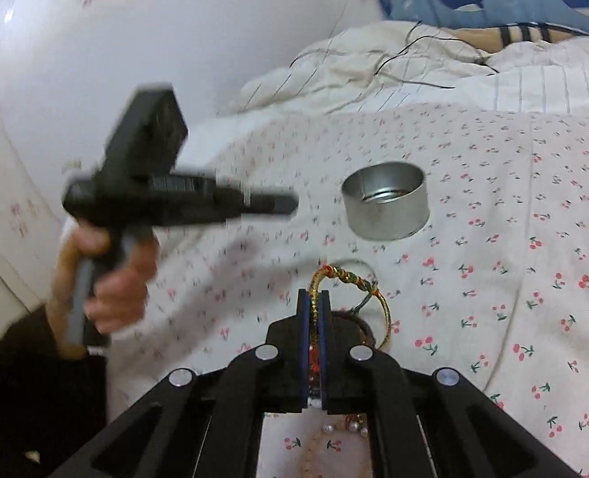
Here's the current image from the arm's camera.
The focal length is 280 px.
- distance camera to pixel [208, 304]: 13.0 in
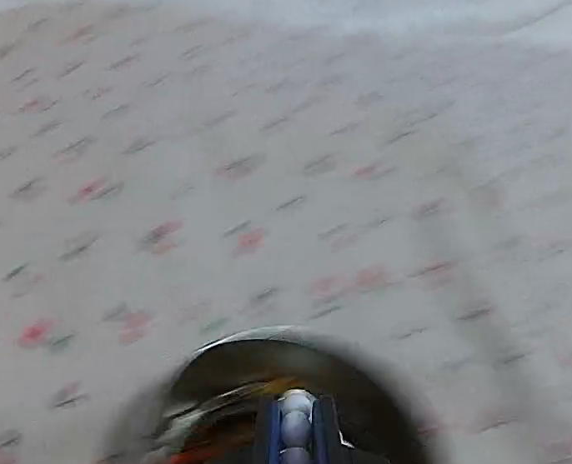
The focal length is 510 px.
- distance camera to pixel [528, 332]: 9.6 in
